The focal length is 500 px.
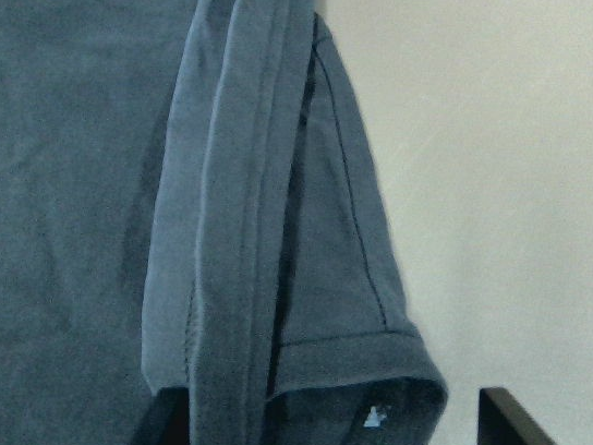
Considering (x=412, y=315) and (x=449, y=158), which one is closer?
(x=412, y=315)

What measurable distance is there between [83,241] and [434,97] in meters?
0.173

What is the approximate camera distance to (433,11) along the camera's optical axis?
0.902 feet

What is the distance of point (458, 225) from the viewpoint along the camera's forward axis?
21.6 cm

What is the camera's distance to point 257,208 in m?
0.167

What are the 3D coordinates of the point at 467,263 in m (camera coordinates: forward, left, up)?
(0.209, -0.070, -0.017)

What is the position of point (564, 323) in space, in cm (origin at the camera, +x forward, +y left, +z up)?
(20.6, -10.9, -4.1)

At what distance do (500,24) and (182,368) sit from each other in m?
0.250

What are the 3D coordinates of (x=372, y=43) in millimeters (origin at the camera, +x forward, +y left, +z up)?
(254, -38, 91)

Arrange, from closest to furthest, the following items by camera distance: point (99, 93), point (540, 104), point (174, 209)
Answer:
point (174, 209), point (99, 93), point (540, 104)

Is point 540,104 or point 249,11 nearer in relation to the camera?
point 249,11

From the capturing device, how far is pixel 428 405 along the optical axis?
165 millimetres

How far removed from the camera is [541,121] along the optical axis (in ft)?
0.828

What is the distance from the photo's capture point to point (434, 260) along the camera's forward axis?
8.16 inches

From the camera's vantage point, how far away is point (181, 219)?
179 millimetres

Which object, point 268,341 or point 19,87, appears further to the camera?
point 19,87

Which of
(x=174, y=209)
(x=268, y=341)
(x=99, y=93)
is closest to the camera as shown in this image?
(x=268, y=341)

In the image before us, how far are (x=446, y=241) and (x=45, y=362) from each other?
0.156 m

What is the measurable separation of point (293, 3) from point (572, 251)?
16.2 cm

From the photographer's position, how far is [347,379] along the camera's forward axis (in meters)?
0.152

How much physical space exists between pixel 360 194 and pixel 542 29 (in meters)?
0.177

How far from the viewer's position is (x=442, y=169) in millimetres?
227
